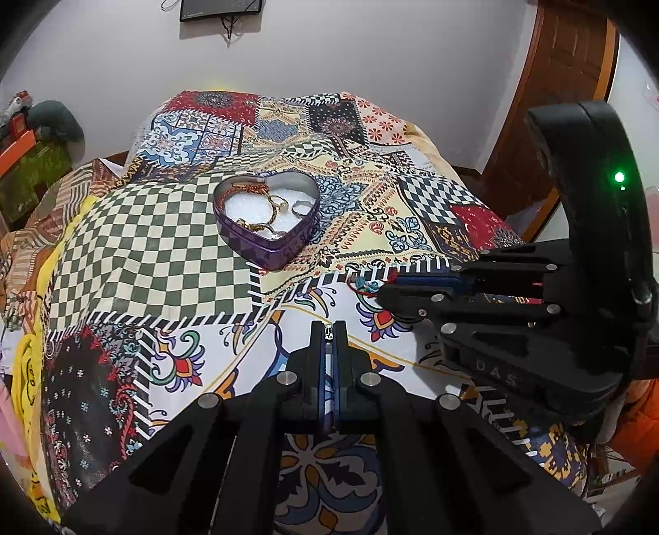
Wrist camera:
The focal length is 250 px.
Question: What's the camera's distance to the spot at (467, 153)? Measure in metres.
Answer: About 1.805 metres.

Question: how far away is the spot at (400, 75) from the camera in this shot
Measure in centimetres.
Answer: Around 118.9 centimetres.

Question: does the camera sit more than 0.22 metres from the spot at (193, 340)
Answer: No

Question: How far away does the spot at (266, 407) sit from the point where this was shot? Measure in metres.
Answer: Roughly 0.065 metres from the viewpoint.

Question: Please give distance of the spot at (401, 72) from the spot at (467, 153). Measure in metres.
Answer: 1.002 metres or so.

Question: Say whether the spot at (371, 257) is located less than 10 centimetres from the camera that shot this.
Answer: No

